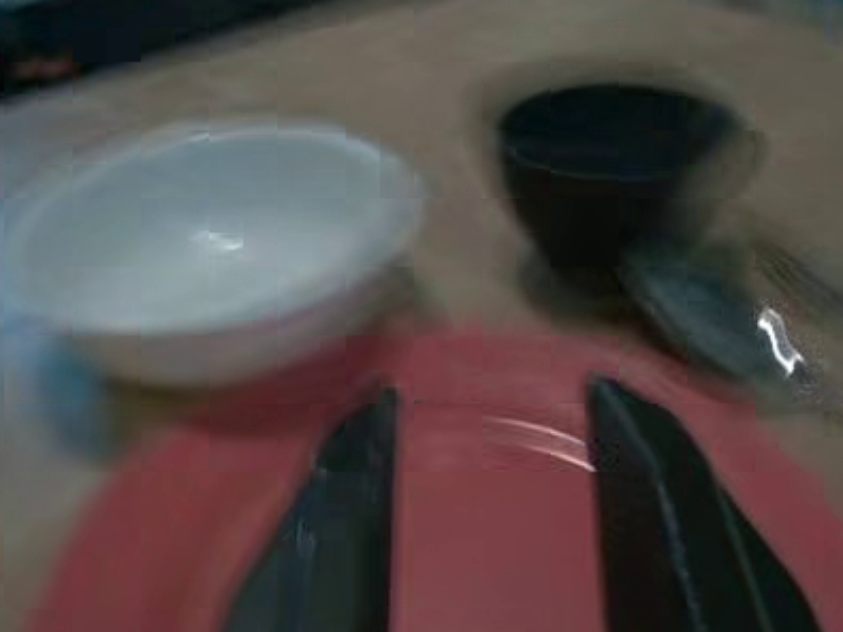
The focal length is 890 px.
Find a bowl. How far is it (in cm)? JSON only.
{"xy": [197, 257], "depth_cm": 36.3}
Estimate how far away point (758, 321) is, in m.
0.307
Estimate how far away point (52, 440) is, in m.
0.314
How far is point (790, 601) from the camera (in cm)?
7.2
